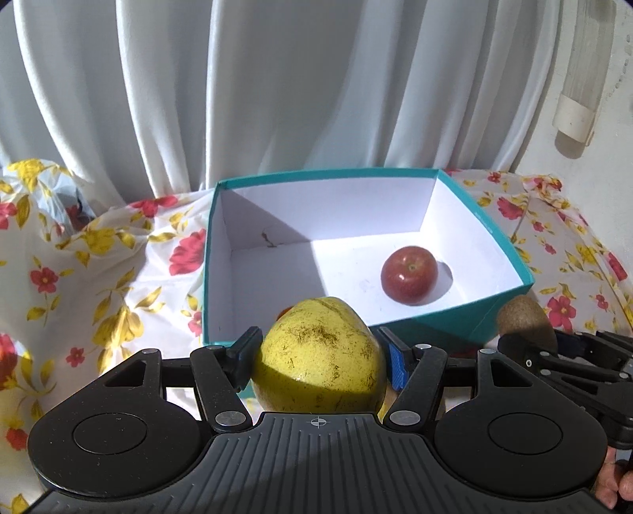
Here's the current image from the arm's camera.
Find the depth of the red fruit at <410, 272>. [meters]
0.311 meters
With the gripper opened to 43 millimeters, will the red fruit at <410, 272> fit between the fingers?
Nope
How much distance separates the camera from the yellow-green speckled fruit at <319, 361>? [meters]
0.099 meters
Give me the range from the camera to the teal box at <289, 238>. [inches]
15.5 inches
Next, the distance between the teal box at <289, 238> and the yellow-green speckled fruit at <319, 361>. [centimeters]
30.5 centimeters
